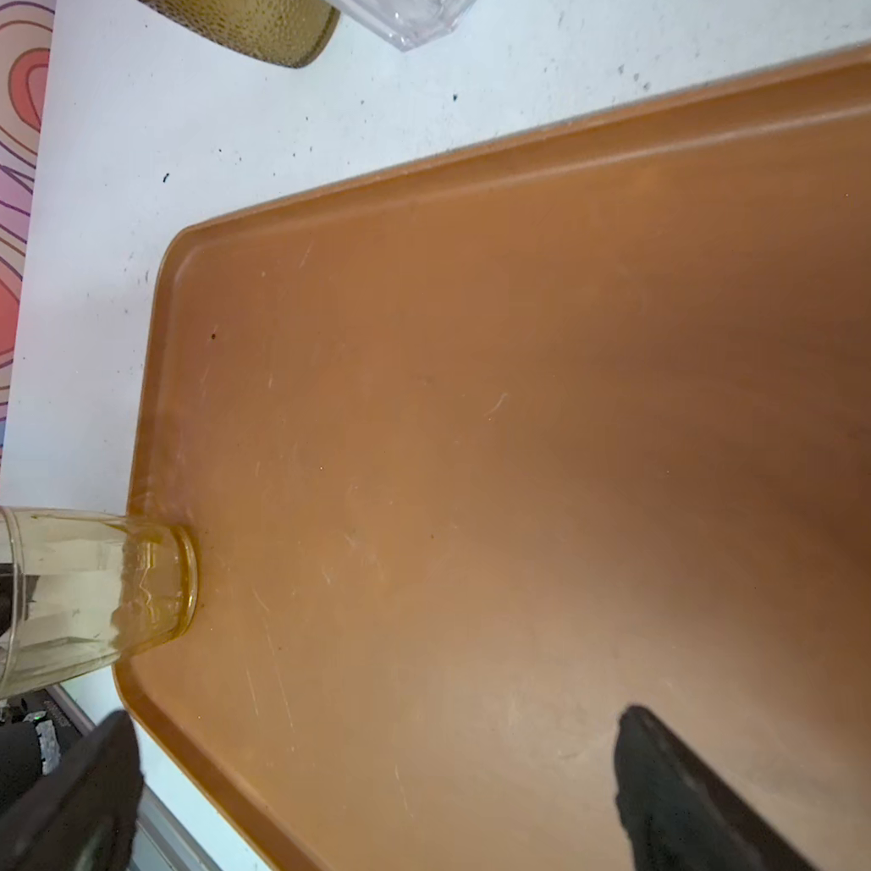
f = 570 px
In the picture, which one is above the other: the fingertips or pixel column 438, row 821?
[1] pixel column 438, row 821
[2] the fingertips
[2]
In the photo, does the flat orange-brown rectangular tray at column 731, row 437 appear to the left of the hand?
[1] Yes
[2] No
[2]
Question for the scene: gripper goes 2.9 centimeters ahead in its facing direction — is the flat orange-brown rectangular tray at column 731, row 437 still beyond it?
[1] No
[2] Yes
[2]
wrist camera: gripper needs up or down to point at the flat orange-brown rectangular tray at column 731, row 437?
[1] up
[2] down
[1]
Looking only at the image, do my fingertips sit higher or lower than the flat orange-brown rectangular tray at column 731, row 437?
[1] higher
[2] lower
[2]
